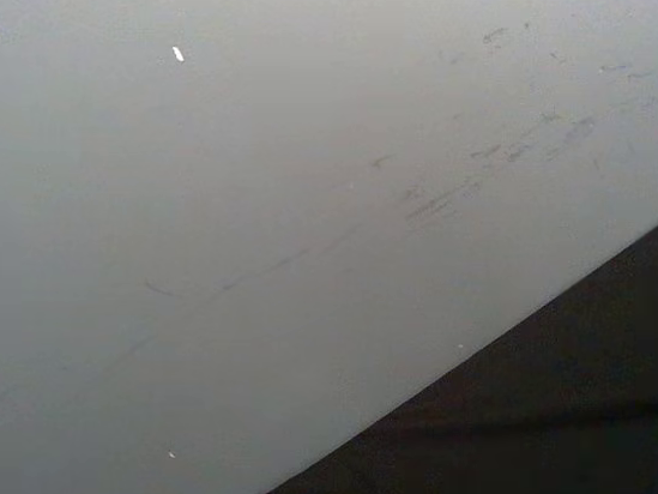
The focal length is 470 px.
Q1. Find the depth of point (x=561, y=167). (in cm)
A1. 45.8 cm

Q2. From this vantage point, how far off is point (x=72, y=86), in cm?
A2. 32.4 cm

Q3. I'd like the distance from the camera to point (x=73, y=440). (in cm)
A3. 33.8 cm

Q4. Which is the closer of the two, point (x=521, y=431) or point (x=17, y=456)?
A4. point (x=521, y=431)

Q5. Could you check if point (x=44, y=259) is closer to the camera than 20 cm? (yes/no)
A5. no

Q6. What's the distance to point (x=0, y=162) from the camera position, in cm?
A6. 31.3 cm

